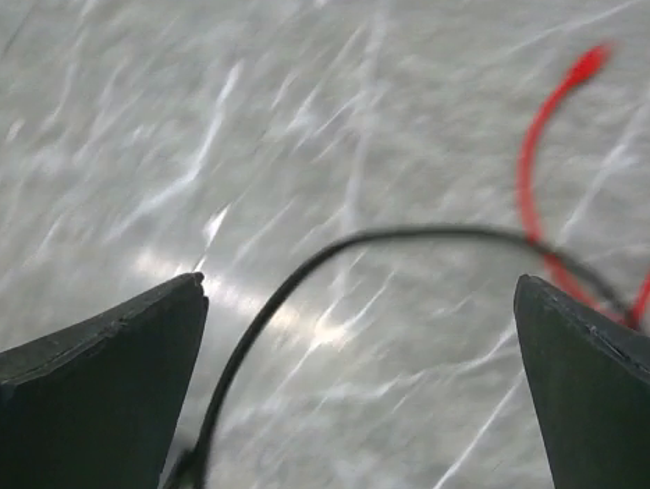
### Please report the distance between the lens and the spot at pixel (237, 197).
37.6 cm or so.

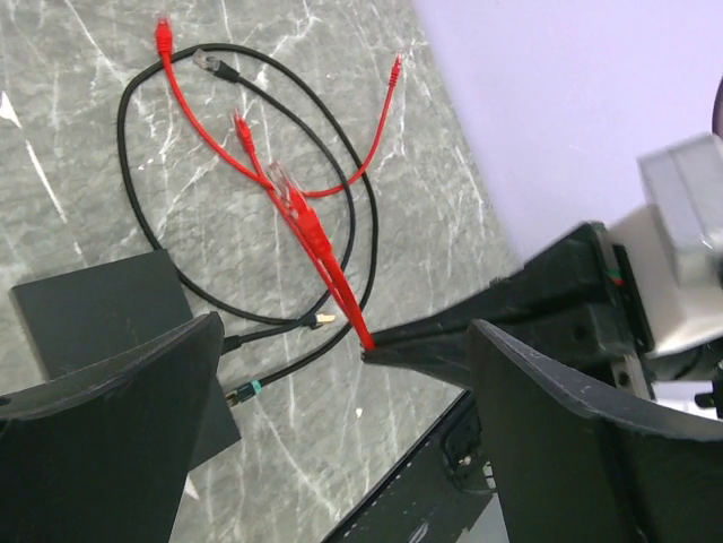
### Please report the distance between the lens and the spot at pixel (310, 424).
41.4 cm or so.

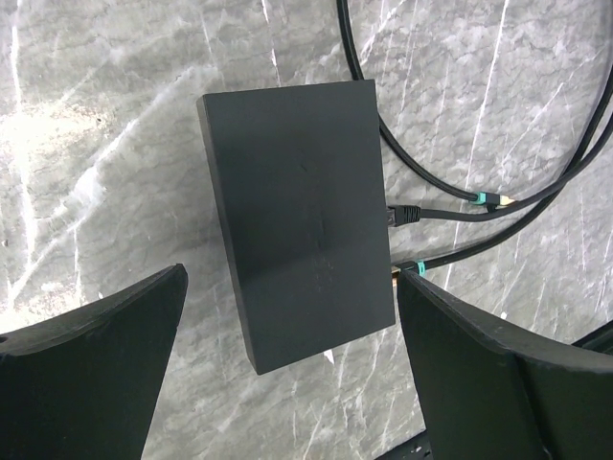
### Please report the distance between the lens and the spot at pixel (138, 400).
10.8 cm or so.

